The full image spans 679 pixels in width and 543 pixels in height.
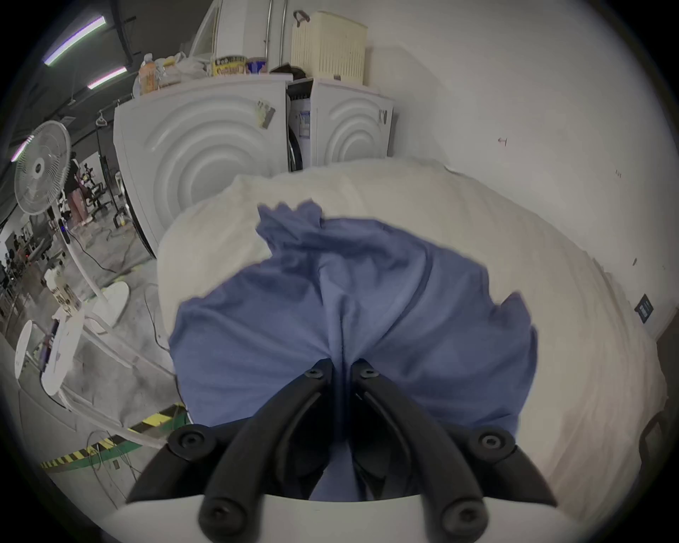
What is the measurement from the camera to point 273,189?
429mm

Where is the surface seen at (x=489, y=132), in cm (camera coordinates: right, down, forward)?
(73.3, -68.7, 64.4)

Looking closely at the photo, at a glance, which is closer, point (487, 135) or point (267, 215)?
point (267, 215)

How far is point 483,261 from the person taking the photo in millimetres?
281

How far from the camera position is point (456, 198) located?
47.9 cm

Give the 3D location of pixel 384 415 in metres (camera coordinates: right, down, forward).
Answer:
(0.016, 0.053, 0.061)

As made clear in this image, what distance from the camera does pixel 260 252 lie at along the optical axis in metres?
0.27

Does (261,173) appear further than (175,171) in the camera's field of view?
Yes

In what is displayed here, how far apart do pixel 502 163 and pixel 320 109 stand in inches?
34.47

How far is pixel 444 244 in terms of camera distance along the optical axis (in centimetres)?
30.7

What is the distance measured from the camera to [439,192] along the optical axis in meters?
0.49

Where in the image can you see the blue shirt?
[386, 292]

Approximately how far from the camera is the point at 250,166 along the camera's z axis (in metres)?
0.56

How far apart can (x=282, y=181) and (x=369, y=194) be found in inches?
8.96

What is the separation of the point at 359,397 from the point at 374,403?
10mm

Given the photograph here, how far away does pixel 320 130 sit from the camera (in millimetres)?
663

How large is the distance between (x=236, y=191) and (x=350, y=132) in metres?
0.62

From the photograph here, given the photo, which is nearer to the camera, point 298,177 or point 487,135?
point 298,177
